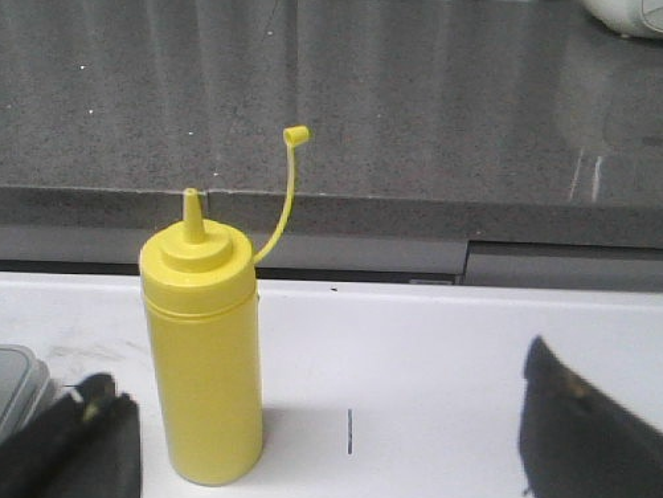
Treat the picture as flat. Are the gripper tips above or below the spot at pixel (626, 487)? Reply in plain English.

In the picture, the gripper tips are above the spot at pixel (626, 487).

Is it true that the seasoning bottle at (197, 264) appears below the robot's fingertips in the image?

No.

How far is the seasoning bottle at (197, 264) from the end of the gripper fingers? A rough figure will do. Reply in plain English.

From the fingertips, the distance to the seasoning bottle at (197, 264) comes to 9 in.

